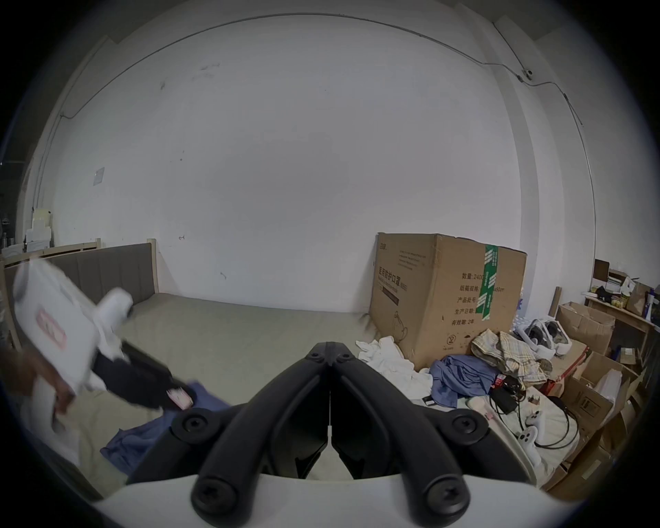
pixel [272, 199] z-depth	1061 mm
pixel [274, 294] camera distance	1144 mm
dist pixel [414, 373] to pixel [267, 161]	1257 mm
